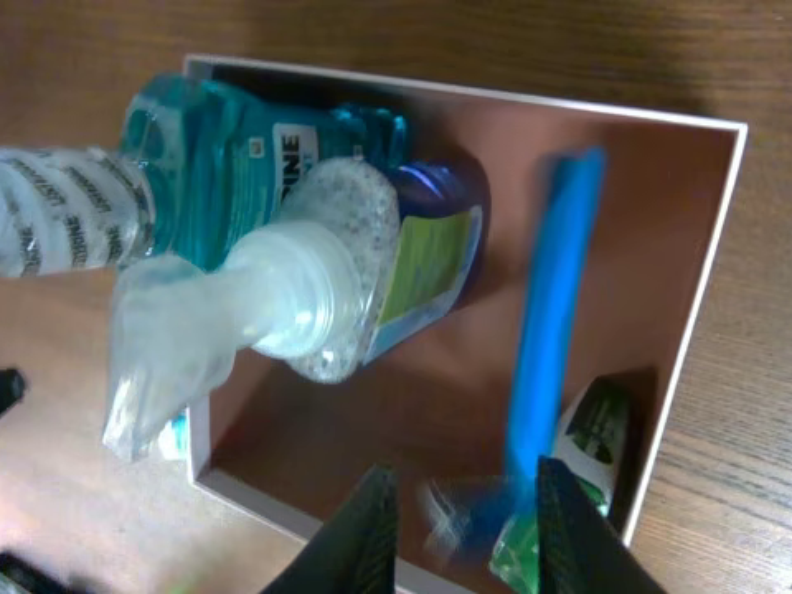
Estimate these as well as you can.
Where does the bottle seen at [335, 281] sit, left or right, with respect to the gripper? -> Left
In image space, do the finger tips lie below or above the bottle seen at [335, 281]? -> Below
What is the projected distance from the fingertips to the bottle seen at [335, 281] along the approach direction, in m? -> 0.077m
